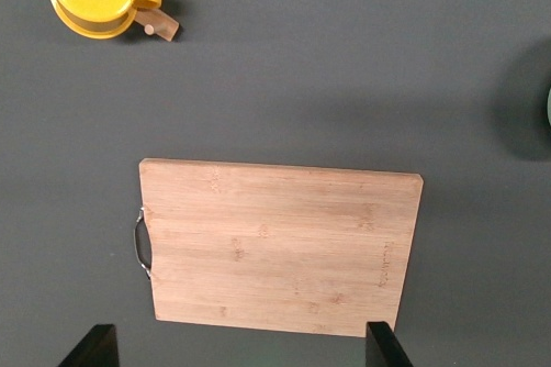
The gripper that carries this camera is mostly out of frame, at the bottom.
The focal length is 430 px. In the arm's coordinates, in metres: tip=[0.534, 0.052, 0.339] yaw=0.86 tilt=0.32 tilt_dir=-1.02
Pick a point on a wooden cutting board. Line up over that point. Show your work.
Wooden cutting board: pixel (280, 249)
Spot straight below the gripper: (289, 128)
Offset right in the picture ≈ -0.011 m
Offset up in the picture ≈ -0.152 m
Picture right, in the arm's axes = (cos(yaw), sin(yaw)) = (cos(0.86), sin(0.86)) = (0.652, 0.758)
Picture up, in the arm's axes = (-sin(yaw), cos(yaw)) = (-0.758, 0.652)
Move = offset right · picture right + offset up · picture up = -0.011 · (0.652, 0.758) + (-0.152) · (-0.758, 0.652) = (0.108, -0.107) m
New position = tip + move = (0.534, 0.052) + (0.108, -0.107) = (0.642, -0.055) m
Distance to move = √(0.108² + (-0.107)²) = 0.152 m
Lined up to begin with (within 0.02 m)? 0.152 ≥ 0.02, so no
